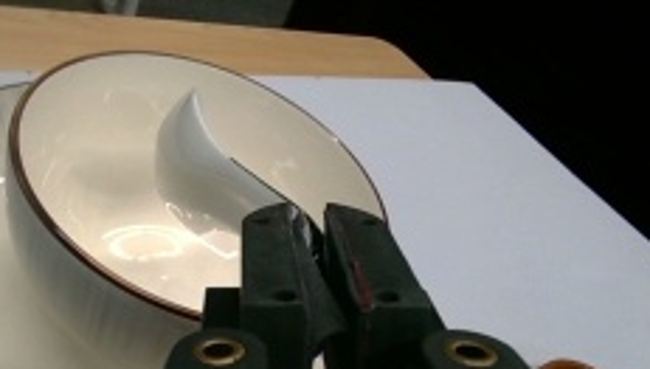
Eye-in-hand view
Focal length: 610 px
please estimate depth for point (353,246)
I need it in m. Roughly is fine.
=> Around 0.09 metres.
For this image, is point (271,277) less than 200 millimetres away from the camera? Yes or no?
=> Yes
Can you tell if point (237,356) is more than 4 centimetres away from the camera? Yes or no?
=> Yes
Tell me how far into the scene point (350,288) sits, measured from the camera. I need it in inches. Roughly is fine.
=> Point (350,288) sits about 3 inches away.
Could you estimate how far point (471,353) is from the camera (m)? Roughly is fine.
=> 0.07 metres, roughly.
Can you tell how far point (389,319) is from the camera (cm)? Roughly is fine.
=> Roughly 8 centimetres.
